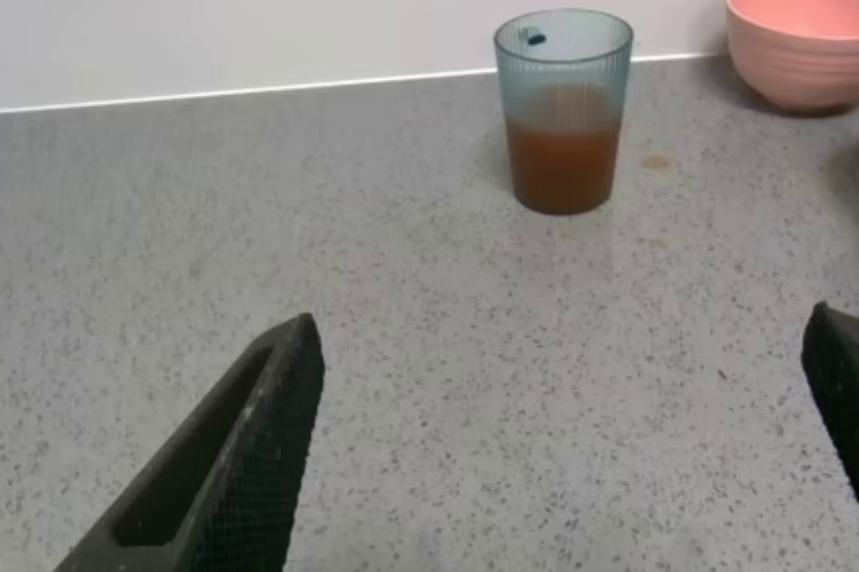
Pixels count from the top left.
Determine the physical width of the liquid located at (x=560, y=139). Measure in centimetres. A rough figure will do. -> About 7 cm.
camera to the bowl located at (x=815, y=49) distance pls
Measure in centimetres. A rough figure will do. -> About 46 cm.
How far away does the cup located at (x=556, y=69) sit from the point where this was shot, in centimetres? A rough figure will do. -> About 36 cm.
